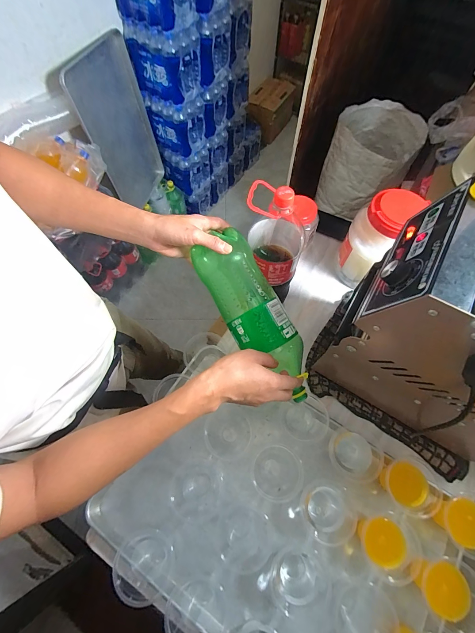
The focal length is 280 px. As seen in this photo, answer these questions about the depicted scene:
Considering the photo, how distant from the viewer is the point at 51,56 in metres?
0.922

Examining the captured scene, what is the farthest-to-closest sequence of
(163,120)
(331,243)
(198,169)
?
(198,169), (163,120), (331,243)

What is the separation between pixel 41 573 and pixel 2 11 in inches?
66.08

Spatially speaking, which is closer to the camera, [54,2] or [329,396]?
[329,396]

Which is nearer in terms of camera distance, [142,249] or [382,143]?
[382,143]

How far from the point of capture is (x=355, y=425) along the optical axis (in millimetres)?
607

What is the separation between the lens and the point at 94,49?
1018mm

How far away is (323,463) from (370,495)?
10.2 centimetres

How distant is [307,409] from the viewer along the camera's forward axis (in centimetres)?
59.0

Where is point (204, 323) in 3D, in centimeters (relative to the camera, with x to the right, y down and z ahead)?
(-18.3, 3.8, 156.8)

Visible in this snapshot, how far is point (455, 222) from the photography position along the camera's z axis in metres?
0.334

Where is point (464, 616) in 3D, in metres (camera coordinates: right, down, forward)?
(0.331, 0.438, 0.412)

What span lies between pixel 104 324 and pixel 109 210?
176mm

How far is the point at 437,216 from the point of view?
0.375 metres

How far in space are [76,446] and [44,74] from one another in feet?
3.996

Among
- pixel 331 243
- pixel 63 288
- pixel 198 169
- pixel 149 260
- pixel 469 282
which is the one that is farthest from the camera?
pixel 149 260

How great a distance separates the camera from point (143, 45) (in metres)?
1.081

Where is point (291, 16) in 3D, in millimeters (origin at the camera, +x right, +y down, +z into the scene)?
(346, -1914, 1800)

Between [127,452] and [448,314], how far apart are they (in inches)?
15.05

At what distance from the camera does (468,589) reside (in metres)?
0.424

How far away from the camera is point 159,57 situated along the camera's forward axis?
1081 mm

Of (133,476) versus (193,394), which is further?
(133,476)

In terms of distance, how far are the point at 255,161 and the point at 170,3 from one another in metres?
1.107
